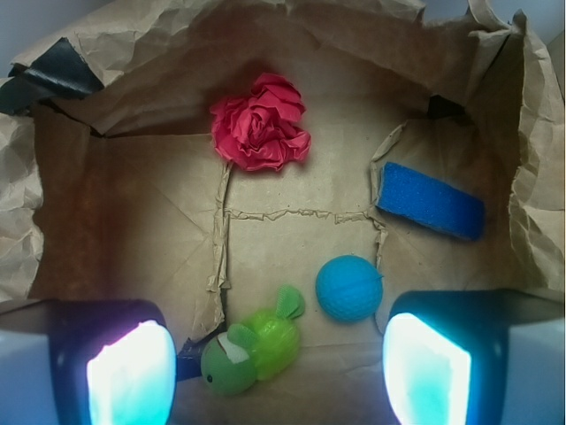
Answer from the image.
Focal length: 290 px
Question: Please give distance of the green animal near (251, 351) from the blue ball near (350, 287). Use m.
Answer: 0.066 m

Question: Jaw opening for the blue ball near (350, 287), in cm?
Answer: 3.9 cm

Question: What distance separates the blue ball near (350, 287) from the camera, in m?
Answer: 0.165 m

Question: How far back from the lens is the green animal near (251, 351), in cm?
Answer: 16.0 cm

